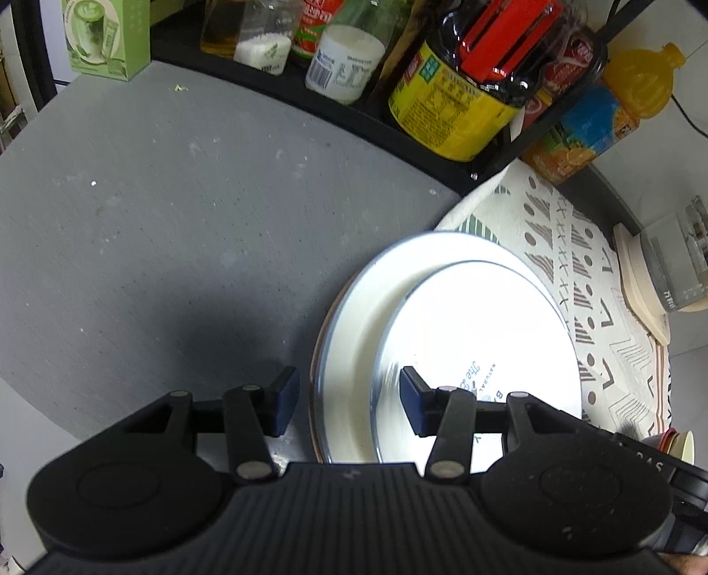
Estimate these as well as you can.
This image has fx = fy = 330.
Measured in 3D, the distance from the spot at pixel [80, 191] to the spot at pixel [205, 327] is 13.9 cm.
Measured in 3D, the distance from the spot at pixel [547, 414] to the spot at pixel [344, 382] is 8.8 cm.
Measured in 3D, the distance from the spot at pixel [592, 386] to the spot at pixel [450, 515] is 33.2 cm.
